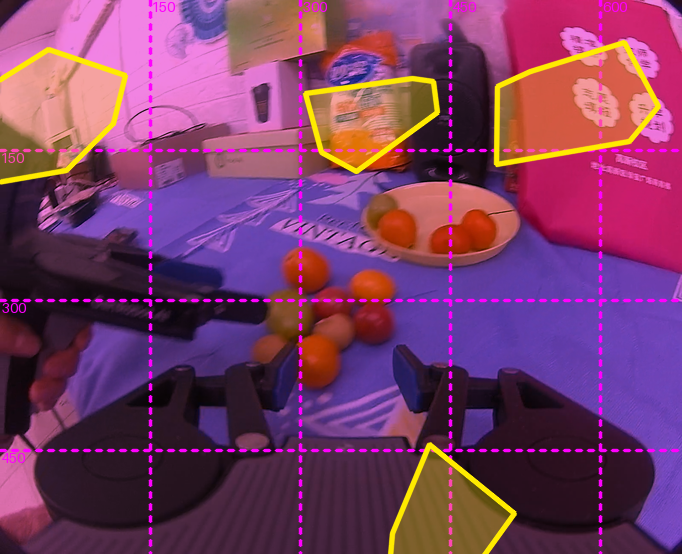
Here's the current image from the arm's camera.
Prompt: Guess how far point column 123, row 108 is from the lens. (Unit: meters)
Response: 0.992 metres

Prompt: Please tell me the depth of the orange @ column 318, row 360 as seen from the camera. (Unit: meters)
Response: 0.179 metres

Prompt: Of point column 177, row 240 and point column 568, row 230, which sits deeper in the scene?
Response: point column 177, row 240

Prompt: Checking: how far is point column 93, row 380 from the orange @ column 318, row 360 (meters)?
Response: 0.202 metres

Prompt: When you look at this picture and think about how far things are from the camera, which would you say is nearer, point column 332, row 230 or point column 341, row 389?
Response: point column 341, row 389

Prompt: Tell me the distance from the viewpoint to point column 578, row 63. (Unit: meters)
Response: 0.259 metres

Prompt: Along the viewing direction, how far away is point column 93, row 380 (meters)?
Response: 0.196 metres

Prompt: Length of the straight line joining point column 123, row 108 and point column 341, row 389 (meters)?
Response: 1.470 metres

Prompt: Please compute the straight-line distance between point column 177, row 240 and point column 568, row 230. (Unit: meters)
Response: 0.490 metres

